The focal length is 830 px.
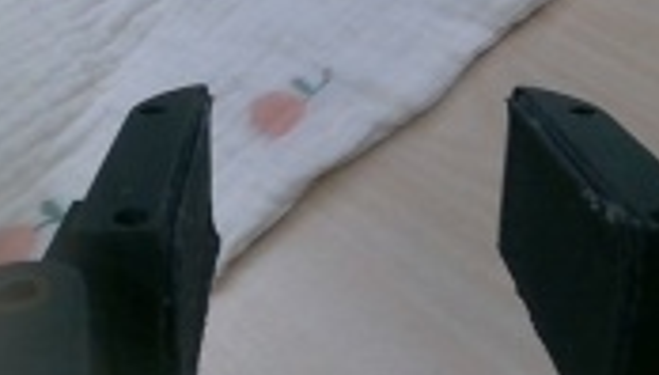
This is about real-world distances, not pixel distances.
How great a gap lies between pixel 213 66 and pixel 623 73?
112 millimetres

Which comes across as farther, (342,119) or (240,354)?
(342,119)

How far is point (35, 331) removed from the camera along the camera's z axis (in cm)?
6.6

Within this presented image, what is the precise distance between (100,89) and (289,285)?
3.06 inches

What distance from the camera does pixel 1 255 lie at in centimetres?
19.7

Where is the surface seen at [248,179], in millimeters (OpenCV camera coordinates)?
(-21, -2, 206)

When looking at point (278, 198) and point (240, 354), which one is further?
point (278, 198)

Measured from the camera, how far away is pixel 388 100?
221 millimetres

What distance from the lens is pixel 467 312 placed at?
0.616ft

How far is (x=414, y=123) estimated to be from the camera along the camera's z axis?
0.218 metres

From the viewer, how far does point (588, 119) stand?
94mm

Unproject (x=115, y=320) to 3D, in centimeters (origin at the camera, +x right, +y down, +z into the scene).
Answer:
(-2.0, 1.2, 7.7)

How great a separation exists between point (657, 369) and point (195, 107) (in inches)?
2.32

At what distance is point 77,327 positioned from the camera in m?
0.066

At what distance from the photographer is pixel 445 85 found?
224mm

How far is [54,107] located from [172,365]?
0.152 m

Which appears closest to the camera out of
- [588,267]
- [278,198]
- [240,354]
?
[588,267]

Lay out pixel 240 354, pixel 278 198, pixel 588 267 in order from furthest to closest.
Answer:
pixel 278 198
pixel 240 354
pixel 588 267

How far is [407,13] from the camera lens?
0.239 metres

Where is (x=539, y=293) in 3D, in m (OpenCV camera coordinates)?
(0.023, 0.012, 0.095)

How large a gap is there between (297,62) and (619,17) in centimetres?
9.3

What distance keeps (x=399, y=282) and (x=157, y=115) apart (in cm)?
10.3
